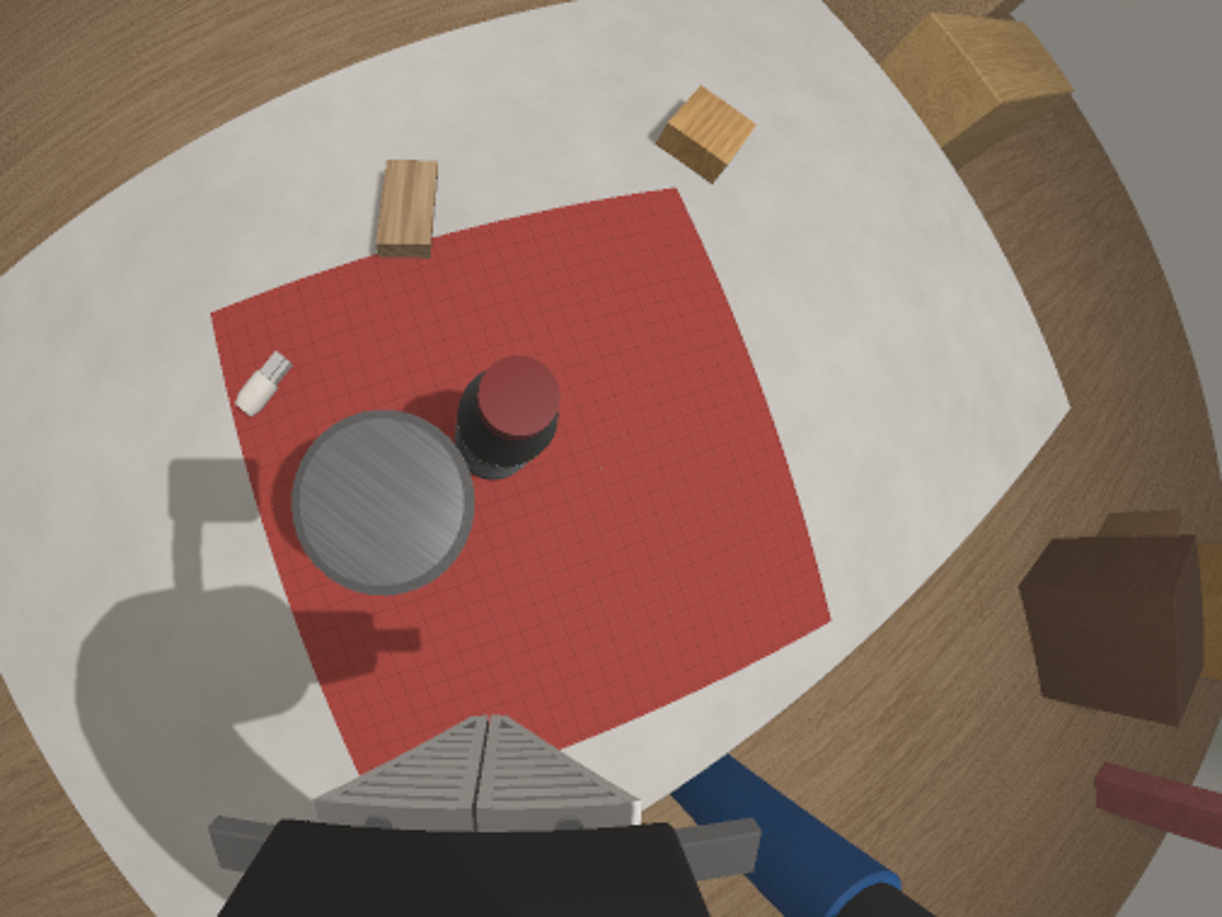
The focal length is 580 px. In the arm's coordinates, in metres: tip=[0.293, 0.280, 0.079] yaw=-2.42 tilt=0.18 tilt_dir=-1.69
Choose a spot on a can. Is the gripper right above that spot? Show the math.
Can: pixel (383, 502)
Where the gripper would land: (466, 631)
Gap right in the picture ≈ -0.031 m
Gap up in the picture ≈ 0.067 m
Picture right, in the arm's axes = (cos(yaw), sin(yaw)) = (cos(-2.42), sin(-2.42)) = (-0.751, -0.661)
Picture up, in the arm's axes = (-sin(yaw), cos(yaw)) = (0.661, -0.751)
Move = gap right × picture right + gap up × picture up = -0.031 × (-0.751, -0.661) + 0.067 × (0.661, -0.751) = (0.068, -0.030) m
New position = tip + move = (0.293, 0.280) + (0.068, -0.030) = (0.361, 0.250) m
Length of the move = √(0.068² + (-0.030)²) = 0.074 m
Lined up (within 0.02 m)? 0.074 ≥ 0.02, so no
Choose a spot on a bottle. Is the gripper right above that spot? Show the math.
Bottle: pixel (506, 412)
Where the gripper would land: (466, 631)
Gap right in the picture ≈ 0.013 m
Gap up in the picture ≈ 0.099 m
Picture right, in the arm's axes = (cos(yaw), sin(yaw)) = (cos(-2.42), sin(-2.42)) = (-0.751, -0.661)
Picture up, in the arm's axes = (-sin(yaw), cos(yaw)) = (0.661, -0.751)
Move = gap right × picture right + gap up × picture up = 0.013 × (-0.751, -0.661) + 0.099 × (0.661, -0.751) = (0.056, -0.083) m
New position = tip + move = (0.293, 0.280) + (0.056, -0.083) = (0.349, 0.197) m
Length of the move = √(0.056² + (-0.083)²) = 0.100 m
Lined up (within 0.02 m)? 0.100 ≥ 0.02, so no
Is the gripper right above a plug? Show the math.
Plug: pixel (262, 385)
Where the gripper would land: (466, 631)
Gap right in the picture ≈ -0.112 m
Gap up in the picture ≈ 0.137 m
Picture right, in the arm's axes = (cos(yaw), sin(yaw)) = (cos(-2.42), sin(-2.42)) = (-0.751, -0.661)
Picture up, in the arm's axes = (-sin(yaw), cos(yaw)) = (0.661, -0.751)
Move = gap right × picture right + gap up × picture up = -0.112 × (-0.751, -0.661) + 0.137 × (0.661, -0.751) = (0.175, -0.029) m
New position = tip + move = (0.293, 0.280) + (0.175, -0.029) = (0.468, 0.251) m
Length of the move = √(0.175² + (-0.029)²) = 0.177 m
Lined up (within 0.02 m)? 0.177 ≥ 0.02, so no
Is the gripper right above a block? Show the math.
Block: pixel (407, 209)
Where the gripper would land: (466, 631)
Gap right in the picture ≈ -0.033 m
Gap up in the picture ≈ 0.244 m
Picture right, in the arm's axes = (cos(yaw), sin(yaw)) = (cos(-2.42), sin(-2.42)) = (-0.751, -0.661)
Picture up, in the arm's axes = (-sin(yaw), cos(yaw)) = (0.661, -0.751)
Move = gap right × picture right + gap up × picture up = -0.033 × (-0.751, -0.661) + 0.244 × (0.661, -0.751) = (0.186, -0.161) m
New position = tip + move = (0.293, 0.280) + (0.186, -0.161) = (0.479, 0.119) m
Length of the move = √(0.186² + (-0.161)²) = 0.246 m
Lined up (within 0.02 m)? 0.246 ≥ 0.02, so no
